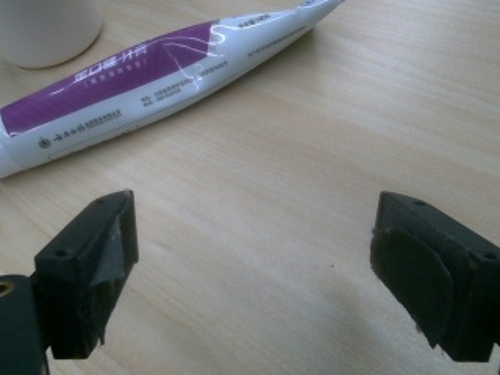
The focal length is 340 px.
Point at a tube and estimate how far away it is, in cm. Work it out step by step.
Location: (146, 82)
Edge pixels: (135, 45), (165, 116)
Apparent size = sqrt((165 - 135)^2 + (116 - 45)^2) = 77 px
Physical size ≈ 3.6 cm
Distance from the camera = focal length * physical size / apparent size = 340 * 3.6 / 77 = 15.9 cm
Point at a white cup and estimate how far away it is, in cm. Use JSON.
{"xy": [38, 32], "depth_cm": 19.0}
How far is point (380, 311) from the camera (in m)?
0.118
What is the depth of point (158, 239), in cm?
14.3
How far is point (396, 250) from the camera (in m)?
0.085
